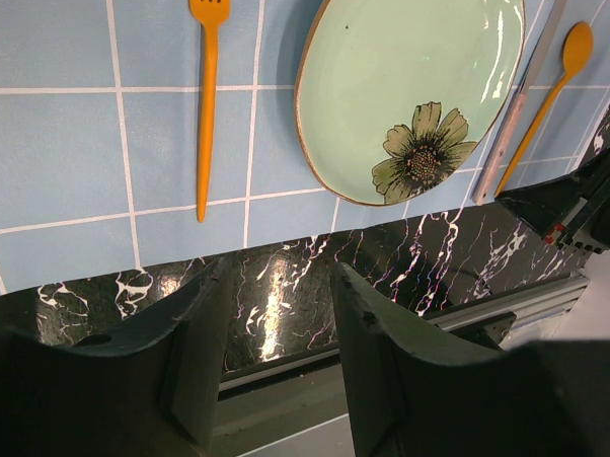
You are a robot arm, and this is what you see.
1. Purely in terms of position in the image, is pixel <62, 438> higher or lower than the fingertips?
Lower.
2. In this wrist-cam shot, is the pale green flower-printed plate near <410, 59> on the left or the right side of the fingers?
Right.
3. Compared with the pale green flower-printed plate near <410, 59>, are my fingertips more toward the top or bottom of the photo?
Bottom.
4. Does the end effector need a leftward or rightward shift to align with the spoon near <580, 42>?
Right.
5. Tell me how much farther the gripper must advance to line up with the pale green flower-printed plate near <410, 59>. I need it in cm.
19.1 cm.
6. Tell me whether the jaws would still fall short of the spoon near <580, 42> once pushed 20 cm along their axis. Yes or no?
Yes.
